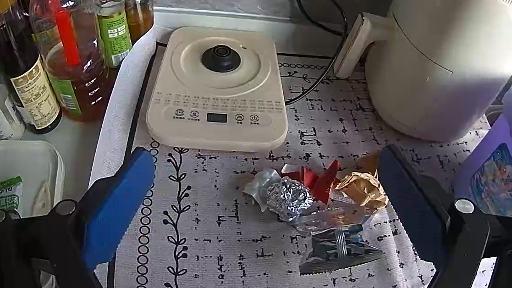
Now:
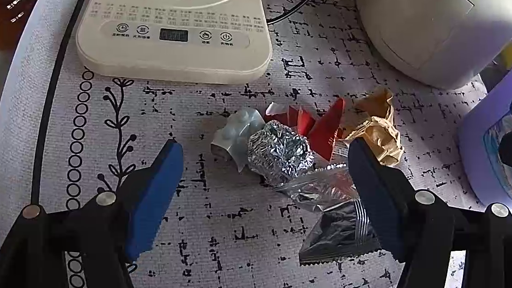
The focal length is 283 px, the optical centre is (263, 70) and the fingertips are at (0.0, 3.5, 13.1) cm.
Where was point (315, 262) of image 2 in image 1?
[309, 272]
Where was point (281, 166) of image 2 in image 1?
[287, 206]
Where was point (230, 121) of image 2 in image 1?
[256, 177]
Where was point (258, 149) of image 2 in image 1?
[273, 195]
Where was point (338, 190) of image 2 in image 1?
[328, 223]
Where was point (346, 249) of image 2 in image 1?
[333, 264]
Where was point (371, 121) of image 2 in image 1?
[352, 176]
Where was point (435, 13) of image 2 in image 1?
[421, 83]
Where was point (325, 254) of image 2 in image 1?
[316, 267]
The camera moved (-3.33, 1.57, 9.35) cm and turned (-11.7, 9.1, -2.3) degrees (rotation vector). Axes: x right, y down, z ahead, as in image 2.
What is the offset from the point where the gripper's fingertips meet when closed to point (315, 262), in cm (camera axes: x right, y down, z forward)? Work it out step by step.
Match in image 1: (309, 272)
Lens distortion: too large to triangulate
Depth ≈ 14.8 cm
Right of the camera ≈ 3.3 cm
Down from the camera ≈ 12.3 cm
From the fingertips = (right, down, depth) - fingertips = (3.3, 12.3, 14.8) - (0.0, 3.5, 13.1) = (3.3, 8.8, 1.7) cm
Would closing now pinch that exact spot? no
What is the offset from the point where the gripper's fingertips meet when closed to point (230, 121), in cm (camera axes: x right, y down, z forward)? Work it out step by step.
Match in image 1: (256, 177)
Lens distortion: small
With the camera's turn undone = (256, 177) rotated by (11.7, -9.1, 2.3) degrees = (209, 115)
Disparity in x = 209 - 230 = -21 px
Pixels from centre = 209 - 263 = -54 px
Depth = (focal length * move right - pixels from centre * move ahead) / disparity = (283 * (-3.33) - (-54) * 9.35) / (-21) = (-942.39 - (-504.9)) / (-21) = -437.49 / (-21) = 20.8 cm
Right of the camera = (x - centre x) * depth / focal length = (230 - 263) * 20.8 / 283 = -2.4 cm
Down from the camera = (y - centre y) * depth / focal length = (121 - 70) * 20.8 / 283 = 3.7 cm
From the fingertips = (right, down, depth) - fingertips = (-2.4, 3.7, 20.8) - (0.0, 3.5, 13.1) = (-2.4, 0.2, 7.7) cm
Would closing now pinch that exact spot? no
